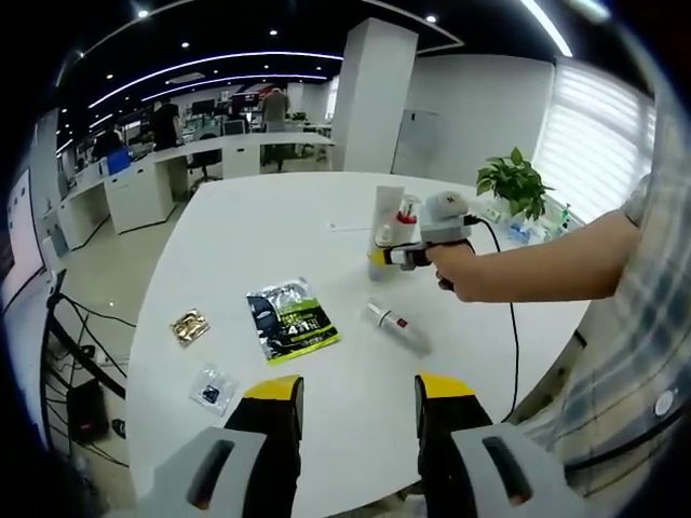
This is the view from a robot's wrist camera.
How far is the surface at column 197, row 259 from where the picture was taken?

42.3 centimetres

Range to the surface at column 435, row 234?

30.6 centimetres

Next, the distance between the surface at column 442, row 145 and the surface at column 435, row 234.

306.7 centimetres

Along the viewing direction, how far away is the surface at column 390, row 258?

38.8 centimetres

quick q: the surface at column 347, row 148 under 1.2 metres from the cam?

No

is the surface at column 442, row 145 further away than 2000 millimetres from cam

Yes

